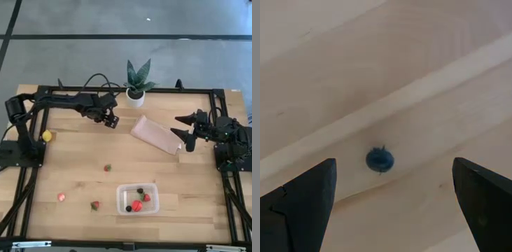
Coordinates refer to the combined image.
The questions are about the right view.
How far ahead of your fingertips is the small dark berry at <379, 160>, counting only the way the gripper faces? approx. 2.3 cm
